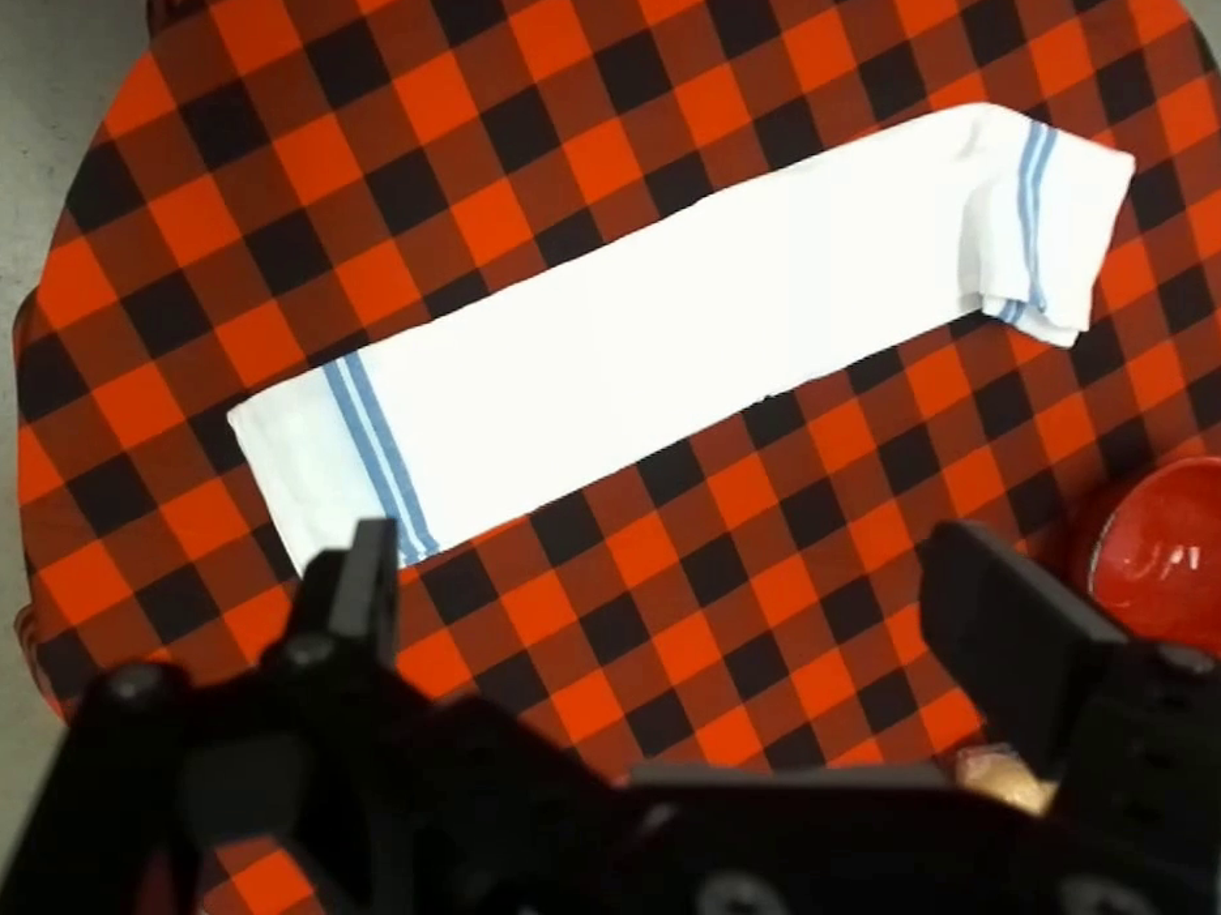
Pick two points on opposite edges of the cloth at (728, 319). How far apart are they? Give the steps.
Real span ≈ 62.3 cm
Opposite edges: (255, 477), (1127, 187)
Apparent span = √((1127 − 255)² + (477 − 187)²) = 919 px
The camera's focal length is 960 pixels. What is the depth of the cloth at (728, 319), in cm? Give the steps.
Depth = focal length × real span / apparent span = 960 × 62.3 / 919 = 65.1 cm
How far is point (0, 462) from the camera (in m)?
1.270
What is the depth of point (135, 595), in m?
0.591
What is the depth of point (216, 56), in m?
0.549
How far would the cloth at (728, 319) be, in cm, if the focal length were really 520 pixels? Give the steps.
Depth = focal length × real span / apparent span = 520 × 62.3 / 919 = 35.3 cm
